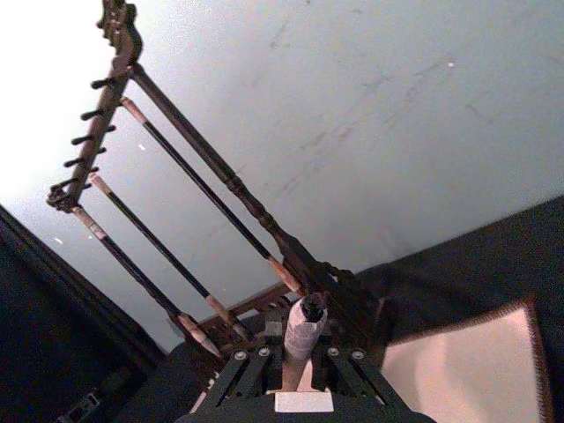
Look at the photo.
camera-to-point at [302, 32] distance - 34 cm
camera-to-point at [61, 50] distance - 53 cm
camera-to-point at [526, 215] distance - 32 cm
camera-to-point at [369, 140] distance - 37 cm
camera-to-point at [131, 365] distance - 104 cm
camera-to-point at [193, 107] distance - 46 cm
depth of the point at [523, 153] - 31 cm
